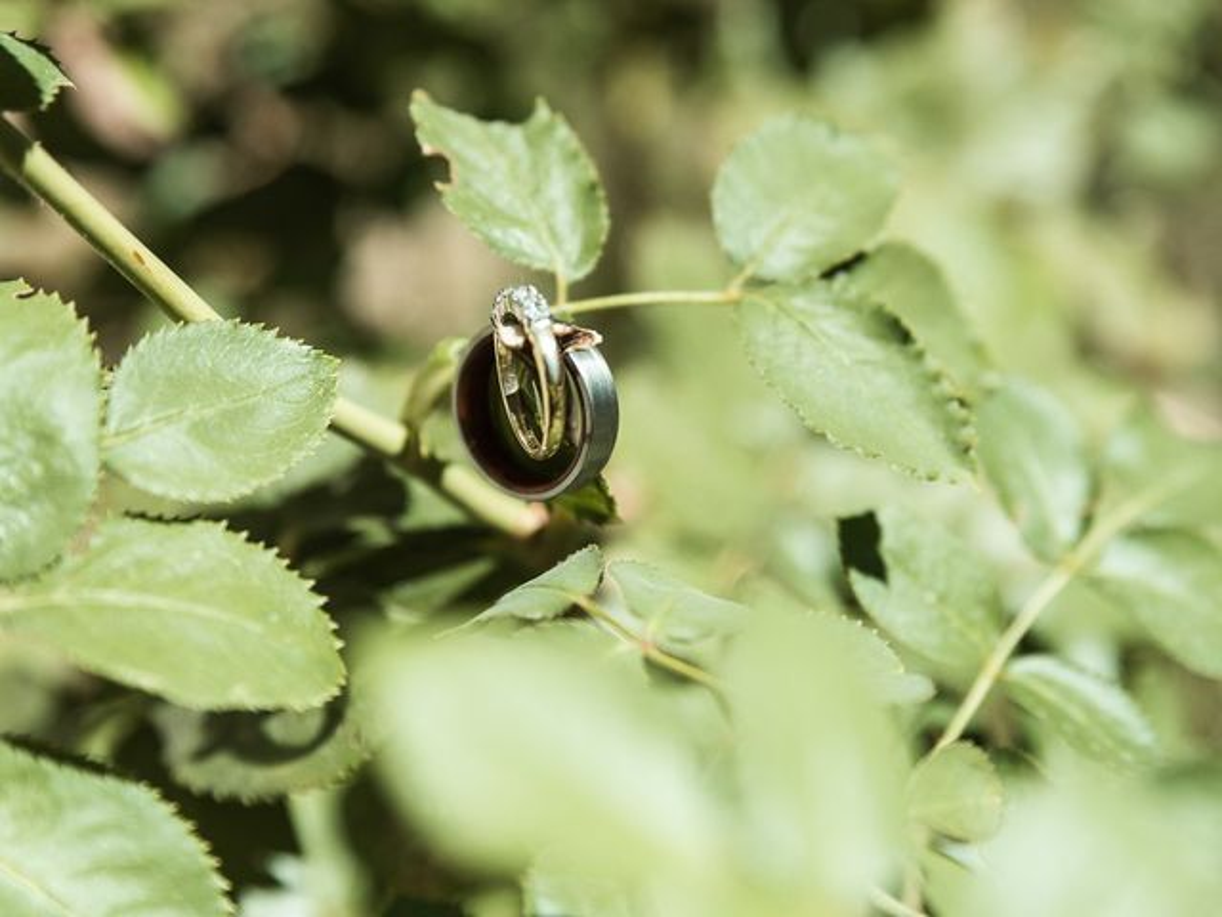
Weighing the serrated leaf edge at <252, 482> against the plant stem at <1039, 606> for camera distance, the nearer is the serrated leaf edge.
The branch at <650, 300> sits 11.4 inches from the camera.
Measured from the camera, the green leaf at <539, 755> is 7.3 inches away.
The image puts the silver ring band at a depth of 10.9 inches.
